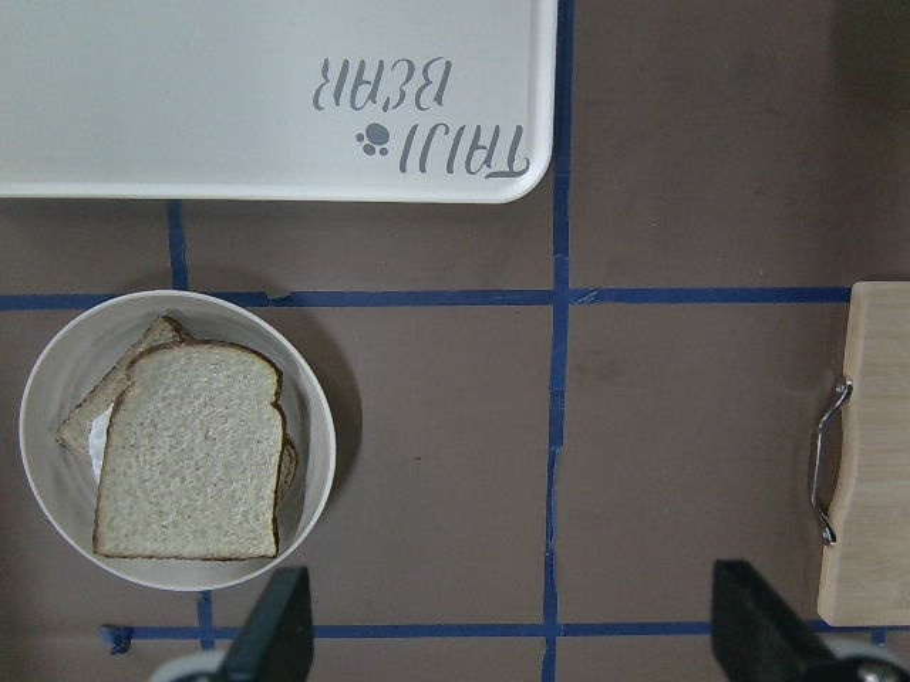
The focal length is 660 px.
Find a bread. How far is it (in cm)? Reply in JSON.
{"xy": [188, 486], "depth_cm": 40.0}
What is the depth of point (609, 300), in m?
0.426
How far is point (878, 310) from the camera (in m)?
0.414
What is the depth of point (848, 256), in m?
0.422
